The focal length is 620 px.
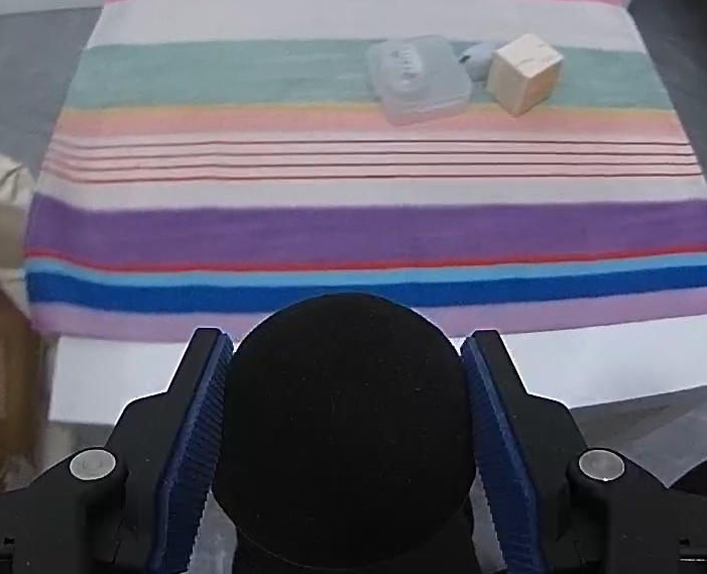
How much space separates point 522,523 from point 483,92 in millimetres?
524

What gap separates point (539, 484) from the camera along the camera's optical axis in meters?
0.081

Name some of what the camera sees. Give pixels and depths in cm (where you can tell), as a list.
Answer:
- wooden cube (525, 75): 49.4 cm
- white table (590, 370): 43.7 cm
- clear plastic case (418, 80)
- striped cloth (347, 206): 48.4 cm

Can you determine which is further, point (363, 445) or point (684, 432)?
point (684, 432)

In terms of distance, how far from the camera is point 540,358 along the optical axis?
1.438 feet

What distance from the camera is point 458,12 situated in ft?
1.962

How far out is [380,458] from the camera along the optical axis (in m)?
0.114

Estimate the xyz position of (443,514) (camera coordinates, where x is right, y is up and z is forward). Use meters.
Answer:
(0.017, -0.044, 0.112)

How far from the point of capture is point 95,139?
0.498 metres

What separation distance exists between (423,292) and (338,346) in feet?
1.123

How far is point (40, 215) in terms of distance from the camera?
43.8 cm

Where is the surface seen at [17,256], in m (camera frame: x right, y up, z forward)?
(-0.266, 0.016, 0.442)

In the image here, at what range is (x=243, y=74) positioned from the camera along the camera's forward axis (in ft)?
1.772

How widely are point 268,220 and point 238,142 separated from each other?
0.267 feet

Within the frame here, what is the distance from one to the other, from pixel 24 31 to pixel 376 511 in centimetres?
142.4

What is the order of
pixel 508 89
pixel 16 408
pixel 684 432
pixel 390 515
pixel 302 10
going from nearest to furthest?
1. pixel 390 515
2. pixel 16 408
3. pixel 508 89
4. pixel 302 10
5. pixel 684 432

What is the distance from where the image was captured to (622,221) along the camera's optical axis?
49.5cm

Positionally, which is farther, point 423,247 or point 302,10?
point 302,10
